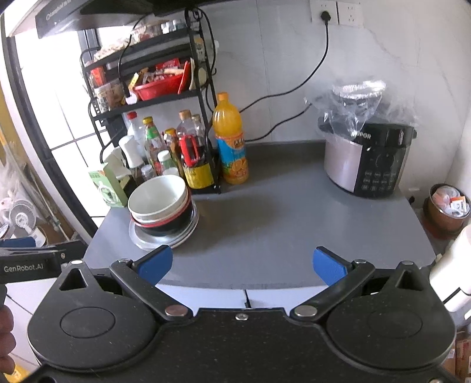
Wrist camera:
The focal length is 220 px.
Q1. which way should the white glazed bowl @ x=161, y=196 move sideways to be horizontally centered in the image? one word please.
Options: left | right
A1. right

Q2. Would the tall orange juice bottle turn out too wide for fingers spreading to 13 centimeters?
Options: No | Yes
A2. No

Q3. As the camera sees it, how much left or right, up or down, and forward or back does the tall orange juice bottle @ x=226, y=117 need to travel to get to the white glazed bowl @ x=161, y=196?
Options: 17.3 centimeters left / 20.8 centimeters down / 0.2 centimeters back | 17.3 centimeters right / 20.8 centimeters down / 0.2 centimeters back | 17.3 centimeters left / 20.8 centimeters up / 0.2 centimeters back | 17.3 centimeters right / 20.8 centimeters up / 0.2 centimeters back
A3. 17.3 centimeters left / 20.8 centimeters down / 0.2 centimeters back

